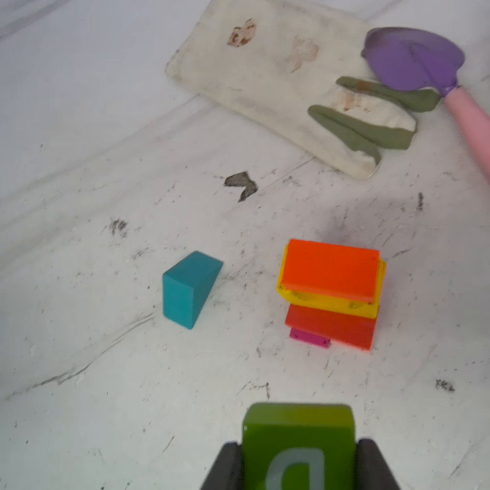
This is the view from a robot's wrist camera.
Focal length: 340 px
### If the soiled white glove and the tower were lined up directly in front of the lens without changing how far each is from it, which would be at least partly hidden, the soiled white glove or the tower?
The soiled white glove

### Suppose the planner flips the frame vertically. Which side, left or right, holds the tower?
Right

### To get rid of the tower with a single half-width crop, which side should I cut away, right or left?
Right

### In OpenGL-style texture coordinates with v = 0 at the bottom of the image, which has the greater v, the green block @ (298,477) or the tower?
The tower

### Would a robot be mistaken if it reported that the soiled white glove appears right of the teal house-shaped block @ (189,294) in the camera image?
No

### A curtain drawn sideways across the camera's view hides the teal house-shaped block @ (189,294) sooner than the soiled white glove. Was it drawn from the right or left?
Left

